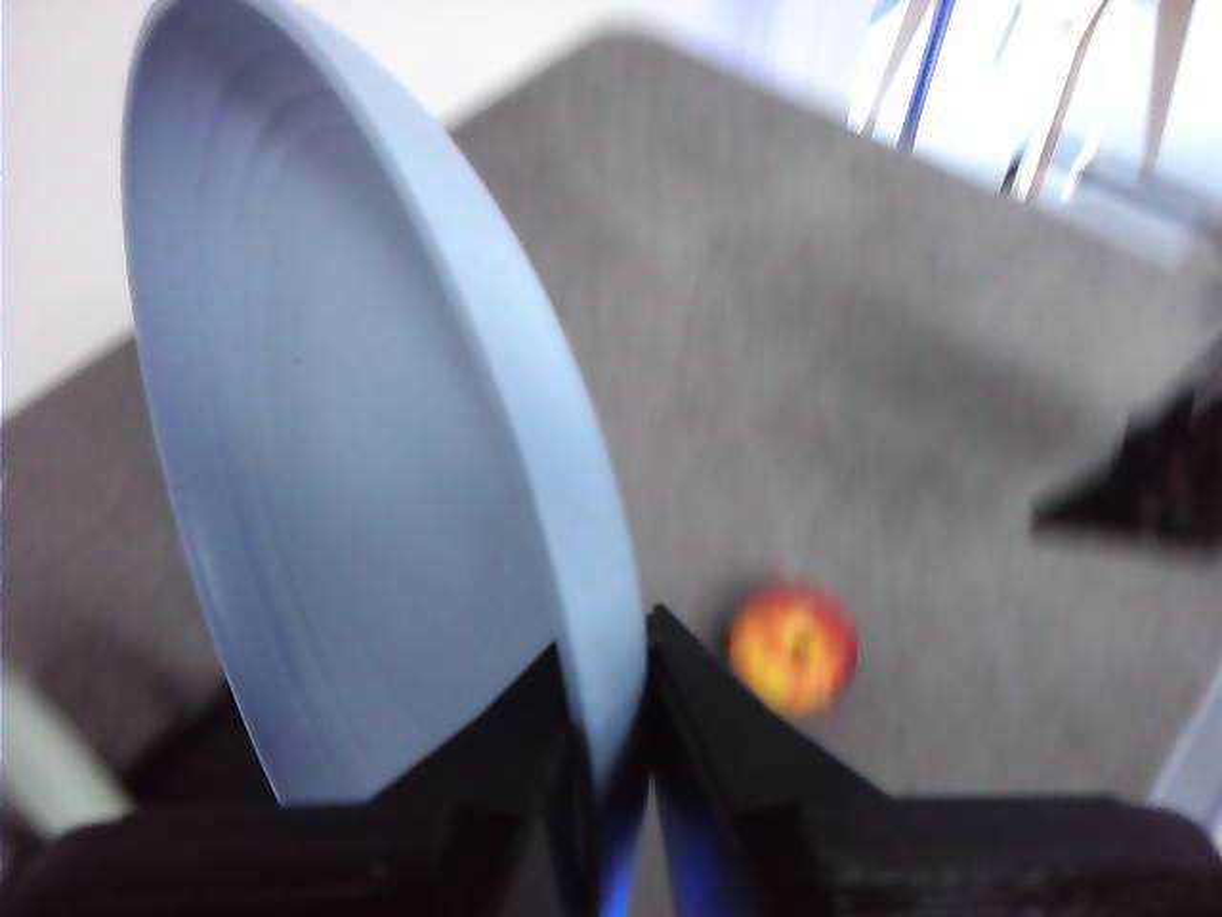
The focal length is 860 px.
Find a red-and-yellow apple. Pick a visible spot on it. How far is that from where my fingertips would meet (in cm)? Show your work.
Where the fingertips would meet: pixel (632, 668), depth ≈ 12.3 cm
Red-and-yellow apple: pixel (791, 650), depth ≈ 52.9 cm
Ahead = object depth − fingertip depth = 52.9 − 12.3 = 40.6 cm
Right of the fingertips ≈ 10.0 cm
Down from the fingertips ≈ 8.7 cm
Total distance = √(ahead² + right² + down²) = √(40.6² + 10.0² + 8.7²) = 42.7 cm
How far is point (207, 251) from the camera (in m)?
0.204
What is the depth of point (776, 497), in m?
0.624
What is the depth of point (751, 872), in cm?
7.3
